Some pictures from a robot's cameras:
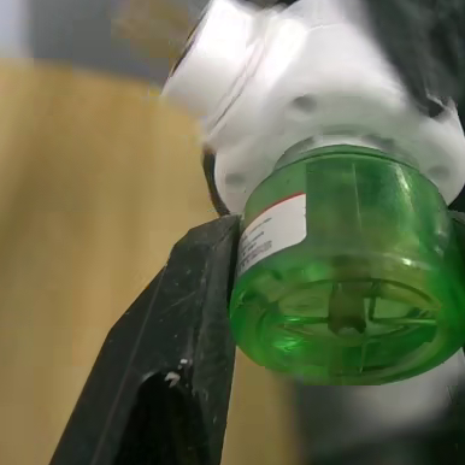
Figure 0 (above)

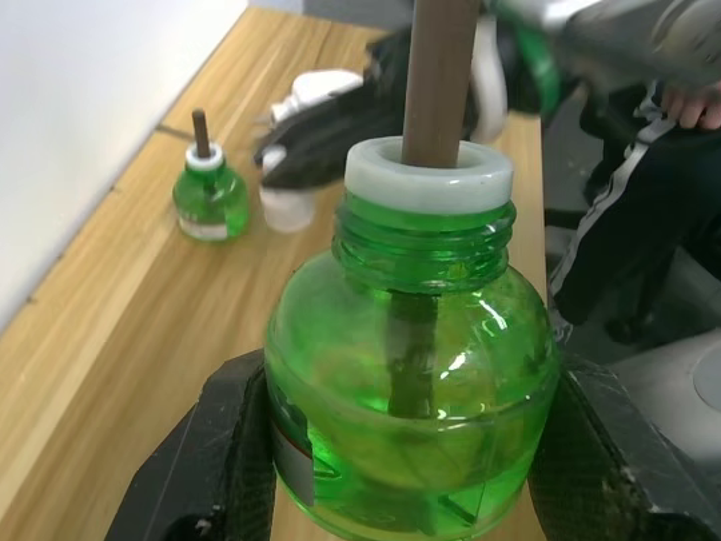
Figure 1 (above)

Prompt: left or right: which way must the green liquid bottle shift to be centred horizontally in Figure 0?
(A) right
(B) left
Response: (B) left

